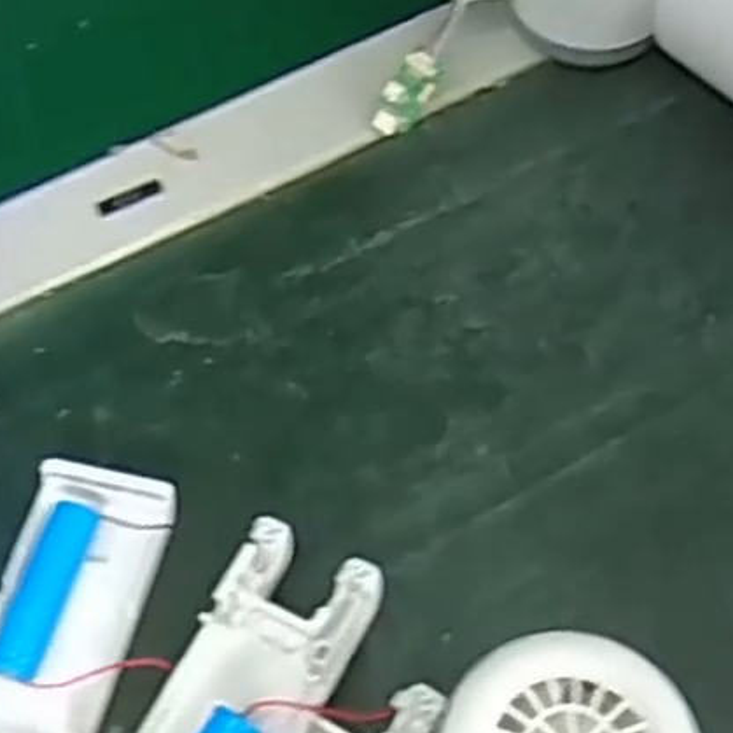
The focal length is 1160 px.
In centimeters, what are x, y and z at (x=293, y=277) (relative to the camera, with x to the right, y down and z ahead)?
(-2.4, -3.0, 38.5)

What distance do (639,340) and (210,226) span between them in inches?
5.83

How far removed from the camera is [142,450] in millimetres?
354

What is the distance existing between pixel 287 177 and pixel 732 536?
0.624 ft

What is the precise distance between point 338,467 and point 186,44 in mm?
188

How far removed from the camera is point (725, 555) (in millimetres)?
327

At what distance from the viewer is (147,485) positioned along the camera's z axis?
13.30 inches

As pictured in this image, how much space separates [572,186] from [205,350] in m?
0.136

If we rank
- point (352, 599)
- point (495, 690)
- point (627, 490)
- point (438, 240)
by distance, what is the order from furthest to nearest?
1. point (438, 240)
2. point (627, 490)
3. point (352, 599)
4. point (495, 690)

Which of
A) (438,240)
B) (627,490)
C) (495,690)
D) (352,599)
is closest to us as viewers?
(495,690)

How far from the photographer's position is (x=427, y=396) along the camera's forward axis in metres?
0.359

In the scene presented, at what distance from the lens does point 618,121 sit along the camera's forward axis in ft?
1.329

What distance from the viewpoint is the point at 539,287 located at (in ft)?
1.239

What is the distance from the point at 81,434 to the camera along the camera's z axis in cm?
35.6

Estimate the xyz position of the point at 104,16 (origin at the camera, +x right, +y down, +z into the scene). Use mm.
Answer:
(-100, -133, 447)

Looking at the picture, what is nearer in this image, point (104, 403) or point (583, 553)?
point (583, 553)

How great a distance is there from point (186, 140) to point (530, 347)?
0.143 metres

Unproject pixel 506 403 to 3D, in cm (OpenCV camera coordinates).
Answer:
(4.3, 1.1, 35.7)

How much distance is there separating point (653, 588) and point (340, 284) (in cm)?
14.0

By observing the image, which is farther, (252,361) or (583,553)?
(252,361)

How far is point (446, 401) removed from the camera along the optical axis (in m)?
0.358

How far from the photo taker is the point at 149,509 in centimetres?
33.6

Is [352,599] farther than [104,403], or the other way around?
[104,403]
